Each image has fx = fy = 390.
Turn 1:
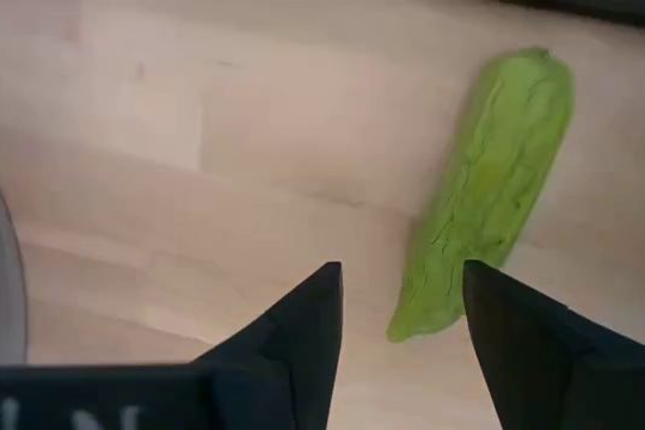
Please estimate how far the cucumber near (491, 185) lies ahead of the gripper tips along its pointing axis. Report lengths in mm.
45
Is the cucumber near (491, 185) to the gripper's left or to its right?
right
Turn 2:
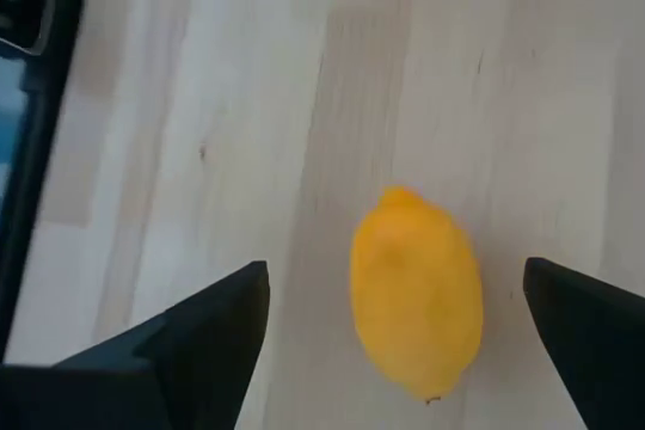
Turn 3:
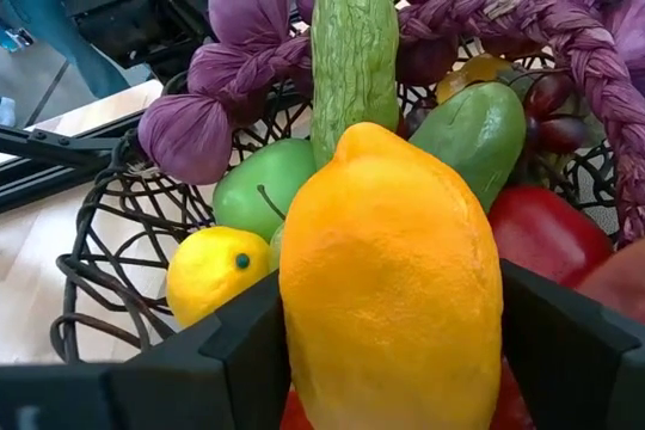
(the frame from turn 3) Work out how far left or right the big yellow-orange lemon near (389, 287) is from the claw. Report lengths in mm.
left by 6
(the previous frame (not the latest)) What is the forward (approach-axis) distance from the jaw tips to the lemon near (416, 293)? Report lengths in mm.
16
